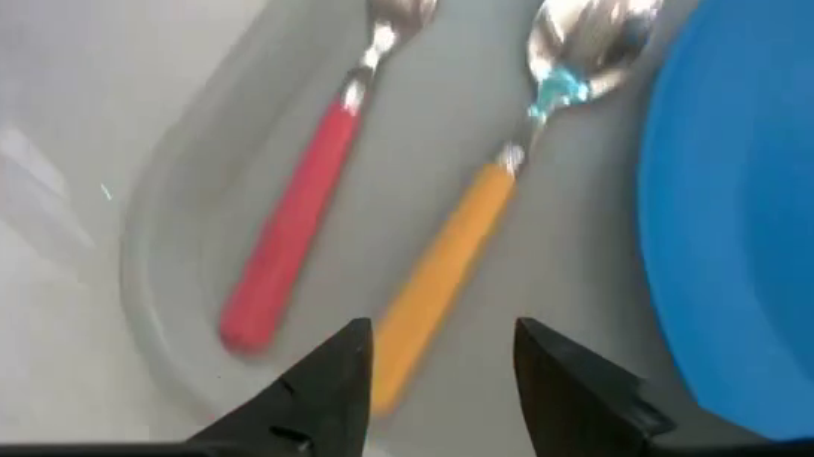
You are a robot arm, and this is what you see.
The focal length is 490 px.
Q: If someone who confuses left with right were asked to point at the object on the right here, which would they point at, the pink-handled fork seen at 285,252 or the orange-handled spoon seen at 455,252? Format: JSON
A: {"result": "the pink-handled fork"}
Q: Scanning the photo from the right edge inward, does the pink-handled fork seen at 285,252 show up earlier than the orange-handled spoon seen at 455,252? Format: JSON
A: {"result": "no"}
